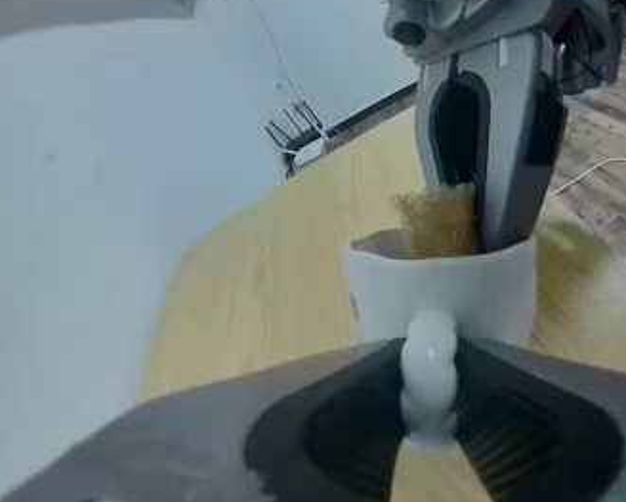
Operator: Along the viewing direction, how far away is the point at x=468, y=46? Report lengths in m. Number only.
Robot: 0.093
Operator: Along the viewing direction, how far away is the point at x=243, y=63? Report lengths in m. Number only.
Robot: 1.572
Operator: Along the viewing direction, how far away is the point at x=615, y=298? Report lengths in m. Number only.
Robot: 0.116
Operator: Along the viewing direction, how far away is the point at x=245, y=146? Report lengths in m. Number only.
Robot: 1.225
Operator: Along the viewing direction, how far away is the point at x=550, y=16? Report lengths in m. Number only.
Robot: 0.055
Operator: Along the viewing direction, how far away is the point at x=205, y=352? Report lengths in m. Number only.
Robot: 0.380
